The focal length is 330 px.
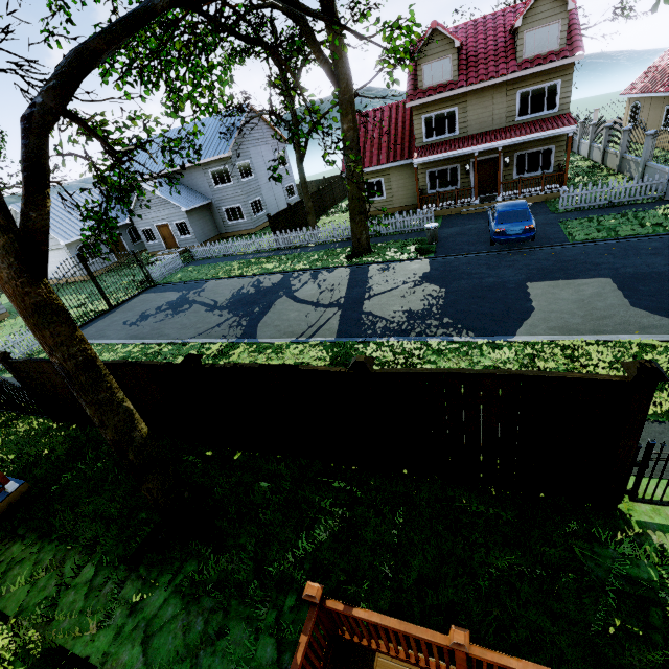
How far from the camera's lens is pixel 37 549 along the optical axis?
640 centimetres

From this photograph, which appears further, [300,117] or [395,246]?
[395,246]

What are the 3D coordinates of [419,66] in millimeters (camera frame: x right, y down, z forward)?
(4767, -15004, 18719)

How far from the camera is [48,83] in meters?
3.84

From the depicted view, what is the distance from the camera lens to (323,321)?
12523mm

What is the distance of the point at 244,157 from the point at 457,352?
26810 mm

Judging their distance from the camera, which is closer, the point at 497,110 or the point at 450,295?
the point at 450,295

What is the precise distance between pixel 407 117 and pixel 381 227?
8.78 meters

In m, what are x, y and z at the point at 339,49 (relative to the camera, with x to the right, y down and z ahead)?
(0.19, -11.44, 13.44)

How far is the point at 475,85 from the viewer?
18.0 meters

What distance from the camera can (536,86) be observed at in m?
17.6

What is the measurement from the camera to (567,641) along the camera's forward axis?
12.5ft

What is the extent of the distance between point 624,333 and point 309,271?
43.7 ft

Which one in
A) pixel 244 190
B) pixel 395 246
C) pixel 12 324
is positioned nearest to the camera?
pixel 395 246

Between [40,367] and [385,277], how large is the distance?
476 inches

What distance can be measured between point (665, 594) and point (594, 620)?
3.06 feet

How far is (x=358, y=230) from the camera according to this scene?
17078mm

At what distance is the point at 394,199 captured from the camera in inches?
937

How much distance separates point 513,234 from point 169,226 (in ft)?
86.3

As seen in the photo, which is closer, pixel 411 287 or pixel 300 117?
pixel 300 117

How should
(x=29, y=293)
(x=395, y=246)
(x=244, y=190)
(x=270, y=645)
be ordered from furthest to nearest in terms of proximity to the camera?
(x=244, y=190) > (x=395, y=246) > (x=270, y=645) > (x=29, y=293)

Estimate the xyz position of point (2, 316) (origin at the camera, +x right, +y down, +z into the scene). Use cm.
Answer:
(-2248, -124, 2266)

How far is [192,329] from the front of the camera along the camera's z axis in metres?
14.6
